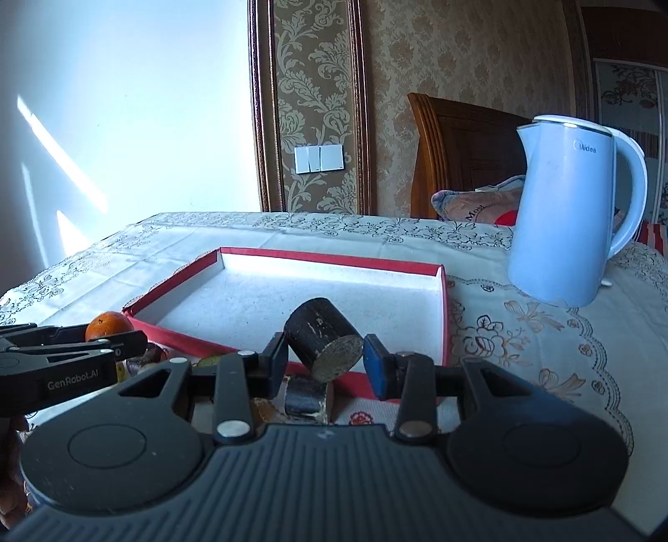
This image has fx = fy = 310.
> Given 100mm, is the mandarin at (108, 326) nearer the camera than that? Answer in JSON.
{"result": false}
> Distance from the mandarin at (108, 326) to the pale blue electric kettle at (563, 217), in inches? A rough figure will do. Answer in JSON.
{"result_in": 18}
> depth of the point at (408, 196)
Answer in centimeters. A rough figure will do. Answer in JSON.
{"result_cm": 129}
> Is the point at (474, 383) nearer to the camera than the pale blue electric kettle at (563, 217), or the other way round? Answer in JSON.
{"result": "point at (474, 383)"}
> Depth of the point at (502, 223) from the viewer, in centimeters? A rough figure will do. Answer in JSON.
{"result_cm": 90}
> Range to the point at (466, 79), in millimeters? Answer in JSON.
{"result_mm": 1217}
